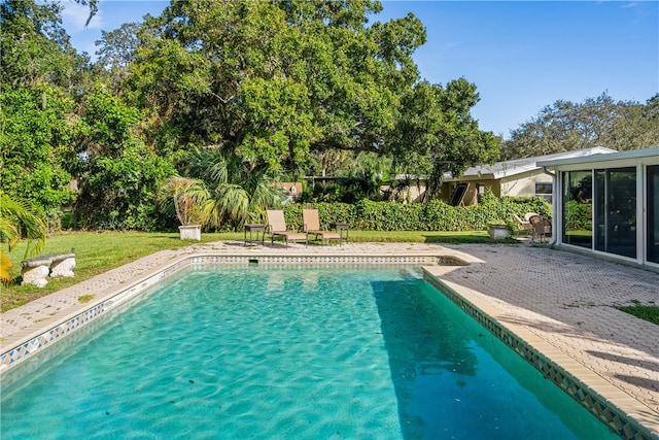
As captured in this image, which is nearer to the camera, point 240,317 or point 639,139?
point 240,317

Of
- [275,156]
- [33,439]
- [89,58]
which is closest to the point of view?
[33,439]

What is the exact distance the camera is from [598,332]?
525cm

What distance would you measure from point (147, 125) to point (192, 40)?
3.79 metres

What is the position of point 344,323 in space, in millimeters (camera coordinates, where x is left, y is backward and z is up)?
(-231, -7000, -1590)

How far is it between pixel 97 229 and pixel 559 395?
18.3 m

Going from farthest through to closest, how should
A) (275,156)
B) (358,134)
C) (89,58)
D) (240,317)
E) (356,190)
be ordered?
(89,58)
(356,190)
(358,134)
(275,156)
(240,317)

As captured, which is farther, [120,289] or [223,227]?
[223,227]

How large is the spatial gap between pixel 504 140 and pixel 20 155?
42.1 metres

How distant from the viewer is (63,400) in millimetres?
4402

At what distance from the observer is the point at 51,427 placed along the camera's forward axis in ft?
12.8

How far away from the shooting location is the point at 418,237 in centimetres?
1580

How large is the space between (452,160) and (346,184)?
6765mm

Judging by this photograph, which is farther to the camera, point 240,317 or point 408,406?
point 240,317

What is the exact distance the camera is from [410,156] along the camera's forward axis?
60.5ft

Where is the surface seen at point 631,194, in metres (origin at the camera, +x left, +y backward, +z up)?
(-6.80, -10.20, 0.58)

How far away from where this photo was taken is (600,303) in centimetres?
668

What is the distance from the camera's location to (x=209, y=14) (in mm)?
16062

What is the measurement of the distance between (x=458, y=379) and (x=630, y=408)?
1825 millimetres

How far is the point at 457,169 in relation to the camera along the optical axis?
65.5 feet

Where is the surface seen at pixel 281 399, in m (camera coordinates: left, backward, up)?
(0.47, -4.43, -1.75)

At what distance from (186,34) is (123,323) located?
13475mm

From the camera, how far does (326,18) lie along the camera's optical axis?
1977cm
